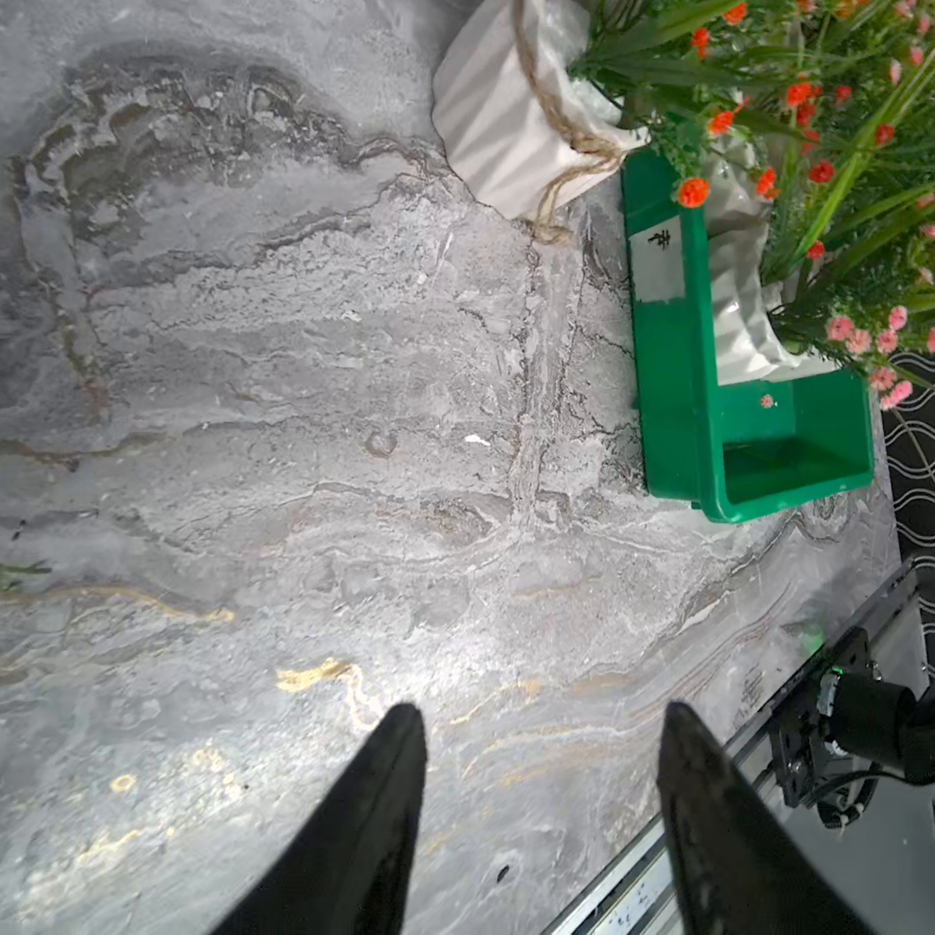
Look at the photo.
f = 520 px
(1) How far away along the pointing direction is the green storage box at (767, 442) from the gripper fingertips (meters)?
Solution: Approx. 0.343 meters.
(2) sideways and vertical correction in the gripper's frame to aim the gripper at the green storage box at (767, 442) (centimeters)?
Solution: 19.3 centimeters right and 11.7 centimeters down.
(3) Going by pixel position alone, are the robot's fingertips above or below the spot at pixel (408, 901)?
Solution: Above.
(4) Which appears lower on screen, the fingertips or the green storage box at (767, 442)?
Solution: The fingertips.
